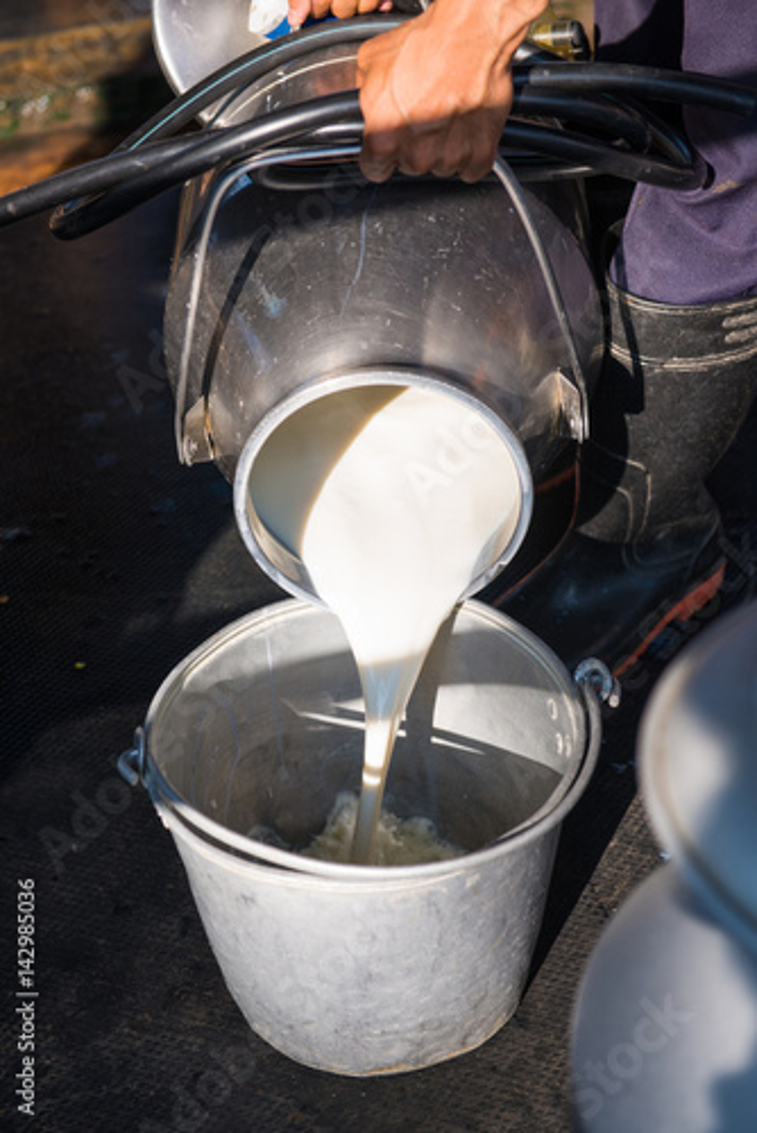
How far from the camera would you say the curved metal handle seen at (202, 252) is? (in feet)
3.8 feet.

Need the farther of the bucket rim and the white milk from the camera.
The white milk.

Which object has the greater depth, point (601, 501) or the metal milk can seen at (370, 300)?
Point (601, 501).

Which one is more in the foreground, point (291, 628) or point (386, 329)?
Point (386, 329).

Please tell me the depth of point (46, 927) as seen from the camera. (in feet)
4.6 feet.

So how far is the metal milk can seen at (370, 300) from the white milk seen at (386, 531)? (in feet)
0.6 feet.

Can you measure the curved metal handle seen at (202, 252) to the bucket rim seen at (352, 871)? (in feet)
1.3 feet.

